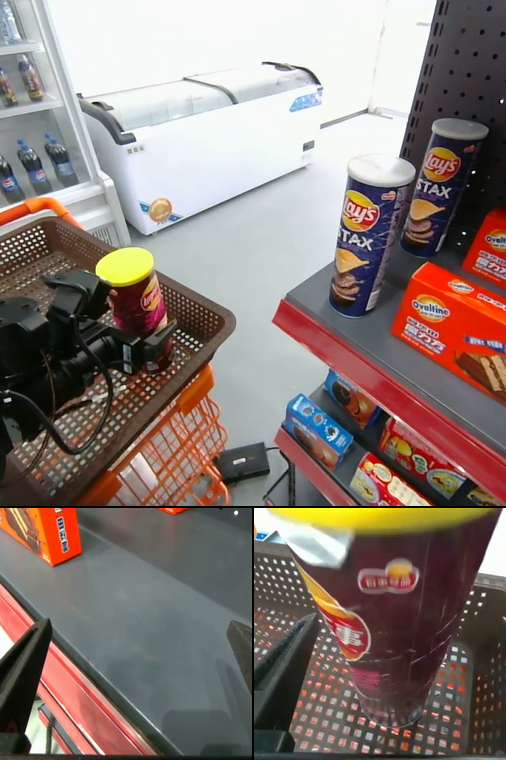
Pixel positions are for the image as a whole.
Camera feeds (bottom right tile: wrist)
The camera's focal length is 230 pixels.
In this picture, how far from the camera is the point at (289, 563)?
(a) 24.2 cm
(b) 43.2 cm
(a) 24.2 cm
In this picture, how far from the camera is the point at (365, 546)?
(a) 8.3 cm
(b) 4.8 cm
(b) 4.8 cm
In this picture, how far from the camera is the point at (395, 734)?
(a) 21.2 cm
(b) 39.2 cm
(a) 21.2 cm
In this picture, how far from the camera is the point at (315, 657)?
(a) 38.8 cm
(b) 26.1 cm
(b) 26.1 cm
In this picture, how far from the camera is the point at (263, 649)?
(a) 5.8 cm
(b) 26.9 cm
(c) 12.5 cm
(b) 26.9 cm
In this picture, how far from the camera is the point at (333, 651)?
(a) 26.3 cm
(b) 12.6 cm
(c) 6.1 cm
(a) 26.3 cm
